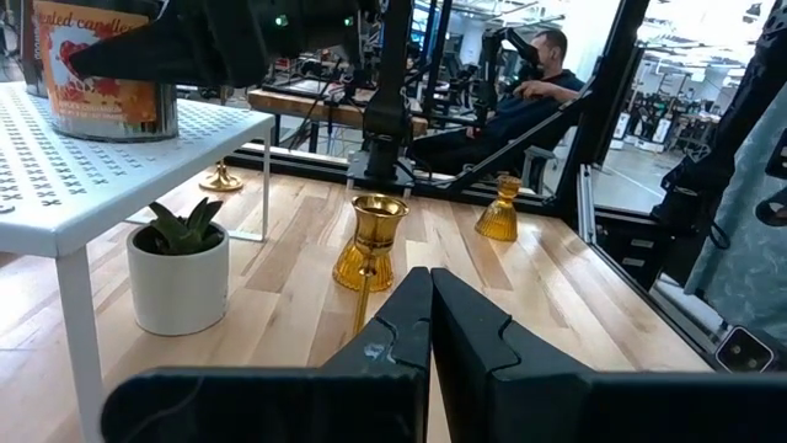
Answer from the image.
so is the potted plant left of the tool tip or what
Yep
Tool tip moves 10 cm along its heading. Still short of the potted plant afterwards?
Yep
